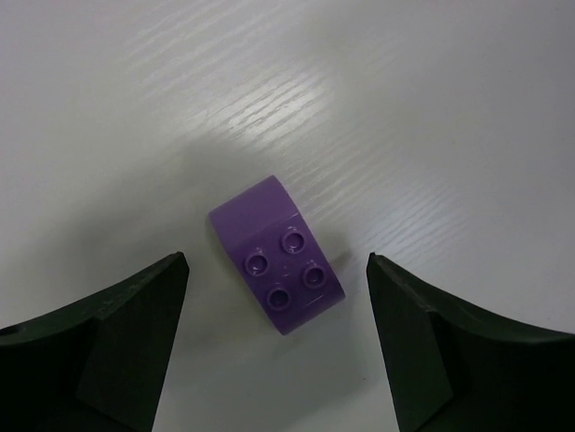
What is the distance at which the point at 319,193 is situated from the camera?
0.512ft

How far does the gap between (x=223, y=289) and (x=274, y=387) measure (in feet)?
0.173

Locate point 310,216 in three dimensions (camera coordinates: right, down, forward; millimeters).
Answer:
(10, 0, 157)

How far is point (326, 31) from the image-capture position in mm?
147

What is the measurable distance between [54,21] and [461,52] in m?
0.163

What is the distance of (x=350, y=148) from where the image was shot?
0.510ft

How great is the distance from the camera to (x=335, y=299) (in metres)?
0.149

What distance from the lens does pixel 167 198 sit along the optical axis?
146 millimetres

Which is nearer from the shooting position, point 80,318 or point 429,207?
point 80,318

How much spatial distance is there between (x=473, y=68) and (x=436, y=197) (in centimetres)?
5.9

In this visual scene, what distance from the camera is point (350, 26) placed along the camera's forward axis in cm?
14.8

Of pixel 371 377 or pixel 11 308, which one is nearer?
pixel 11 308

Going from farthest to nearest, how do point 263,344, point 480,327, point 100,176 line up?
point 263,344, point 100,176, point 480,327

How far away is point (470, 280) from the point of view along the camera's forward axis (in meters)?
0.175

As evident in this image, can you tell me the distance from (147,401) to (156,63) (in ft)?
0.386

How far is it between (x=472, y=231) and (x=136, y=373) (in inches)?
5.97

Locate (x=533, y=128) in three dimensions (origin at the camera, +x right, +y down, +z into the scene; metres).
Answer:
(0.116, -0.041, 0.169)

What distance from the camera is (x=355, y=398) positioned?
0.569 feet

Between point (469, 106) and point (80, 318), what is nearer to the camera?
point (80, 318)

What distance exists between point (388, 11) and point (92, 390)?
0.542ft

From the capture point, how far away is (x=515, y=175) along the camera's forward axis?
0.171 m

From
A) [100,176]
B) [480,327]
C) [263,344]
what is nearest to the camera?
[480,327]

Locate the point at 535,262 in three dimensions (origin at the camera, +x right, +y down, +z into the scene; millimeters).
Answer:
(124, 23, 179)
